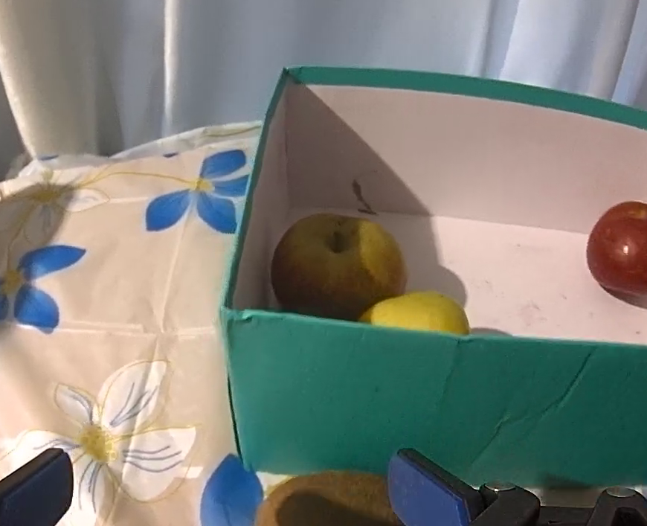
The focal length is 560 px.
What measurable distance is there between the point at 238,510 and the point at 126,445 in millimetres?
65

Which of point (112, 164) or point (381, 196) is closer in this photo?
point (381, 196)

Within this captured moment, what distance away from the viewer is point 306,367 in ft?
0.599

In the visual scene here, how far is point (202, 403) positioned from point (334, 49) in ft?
1.145

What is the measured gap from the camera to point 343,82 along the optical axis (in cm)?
32.4

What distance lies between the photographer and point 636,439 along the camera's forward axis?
204mm

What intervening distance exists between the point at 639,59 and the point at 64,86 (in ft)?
1.964

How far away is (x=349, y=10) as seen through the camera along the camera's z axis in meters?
0.460

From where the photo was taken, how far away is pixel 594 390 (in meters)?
0.182

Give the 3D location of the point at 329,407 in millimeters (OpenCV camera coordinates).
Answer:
(3, 52, 198)

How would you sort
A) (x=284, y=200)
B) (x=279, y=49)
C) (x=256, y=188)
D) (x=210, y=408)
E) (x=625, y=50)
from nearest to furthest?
(x=256, y=188) → (x=210, y=408) → (x=284, y=200) → (x=279, y=49) → (x=625, y=50)

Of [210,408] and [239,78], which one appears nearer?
[210,408]

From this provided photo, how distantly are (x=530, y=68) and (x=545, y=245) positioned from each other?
0.263 metres

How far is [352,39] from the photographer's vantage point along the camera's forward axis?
48.0 centimetres

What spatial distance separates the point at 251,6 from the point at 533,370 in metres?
0.371

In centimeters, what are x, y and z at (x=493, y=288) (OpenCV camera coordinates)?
(10.6, 1.4, 33.6)

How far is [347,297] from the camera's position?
26.3 cm

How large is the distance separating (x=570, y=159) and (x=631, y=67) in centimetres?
31.8

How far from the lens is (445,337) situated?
167mm

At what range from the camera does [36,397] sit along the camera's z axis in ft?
0.852

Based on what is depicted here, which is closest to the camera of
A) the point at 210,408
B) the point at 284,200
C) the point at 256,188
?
the point at 256,188

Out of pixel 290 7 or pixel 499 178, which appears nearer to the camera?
pixel 499 178

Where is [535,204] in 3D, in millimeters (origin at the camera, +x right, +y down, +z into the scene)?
(151, -43, 372)
